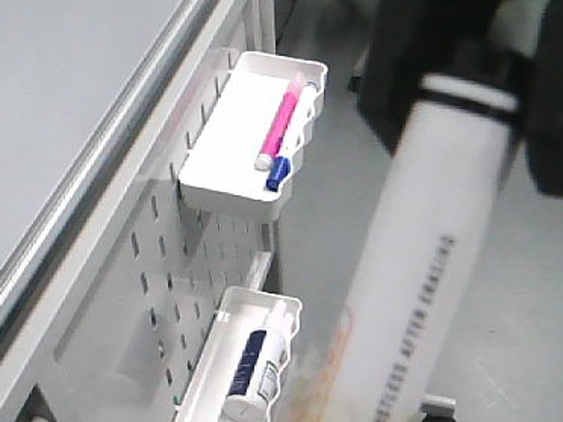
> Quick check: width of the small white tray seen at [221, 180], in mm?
approx. 90 millimeters
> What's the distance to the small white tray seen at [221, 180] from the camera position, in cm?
approx. 60.6 centimeters
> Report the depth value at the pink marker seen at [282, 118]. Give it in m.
approx. 0.670 meters
